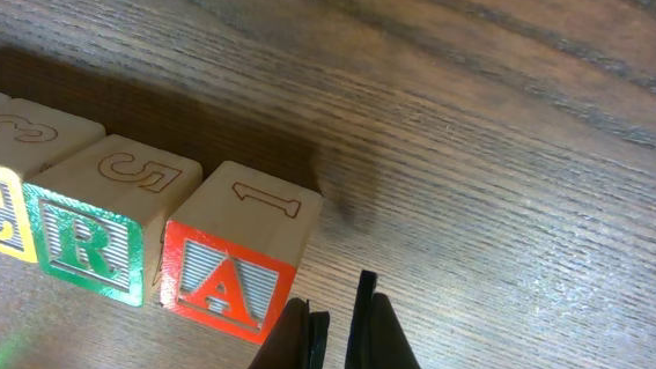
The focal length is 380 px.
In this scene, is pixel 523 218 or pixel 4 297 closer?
pixel 523 218

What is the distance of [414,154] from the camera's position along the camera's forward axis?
0.094 m

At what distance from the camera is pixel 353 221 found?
107 millimetres

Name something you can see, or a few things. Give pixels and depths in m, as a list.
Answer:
- cube [230,278]: 0.087 m

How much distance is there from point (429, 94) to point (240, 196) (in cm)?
5.2

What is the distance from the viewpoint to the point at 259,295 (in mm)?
87

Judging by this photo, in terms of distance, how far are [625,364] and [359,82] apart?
0.116 meters

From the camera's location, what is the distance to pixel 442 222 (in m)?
0.102

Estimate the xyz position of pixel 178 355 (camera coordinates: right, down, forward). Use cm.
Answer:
(-6.3, 7.3, 15.7)

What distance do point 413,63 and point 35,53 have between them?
10.0 centimetres

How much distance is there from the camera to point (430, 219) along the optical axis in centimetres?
10.2

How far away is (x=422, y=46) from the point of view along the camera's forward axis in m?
0.081

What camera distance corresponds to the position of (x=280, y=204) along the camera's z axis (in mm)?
96

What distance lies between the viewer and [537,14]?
7.5 cm

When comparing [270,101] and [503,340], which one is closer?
[270,101]

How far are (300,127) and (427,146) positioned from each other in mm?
32

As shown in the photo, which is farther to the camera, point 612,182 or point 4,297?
point 4,297

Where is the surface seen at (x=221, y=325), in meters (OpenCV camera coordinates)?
(-0.027, 0.036, 0.094)
